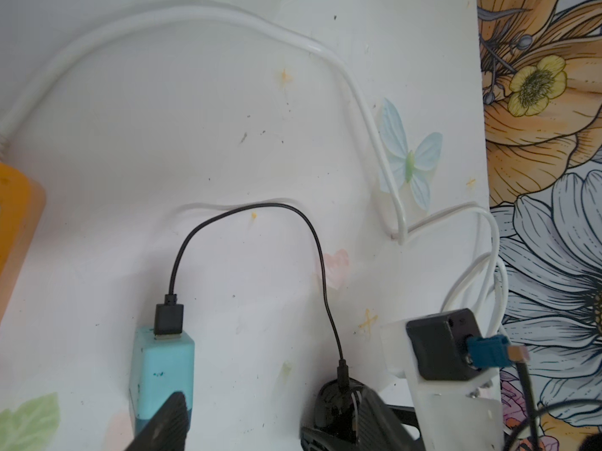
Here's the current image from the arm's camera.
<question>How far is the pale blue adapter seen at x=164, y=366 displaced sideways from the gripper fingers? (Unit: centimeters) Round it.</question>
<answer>6 cm left.</answer>
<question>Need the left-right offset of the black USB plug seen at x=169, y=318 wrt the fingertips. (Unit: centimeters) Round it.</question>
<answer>6 cm left.</answer>
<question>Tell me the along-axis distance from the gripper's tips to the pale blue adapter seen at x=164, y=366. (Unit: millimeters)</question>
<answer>40 mm.</answer>
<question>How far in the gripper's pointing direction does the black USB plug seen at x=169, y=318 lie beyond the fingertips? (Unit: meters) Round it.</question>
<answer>0.06 m.</answer>
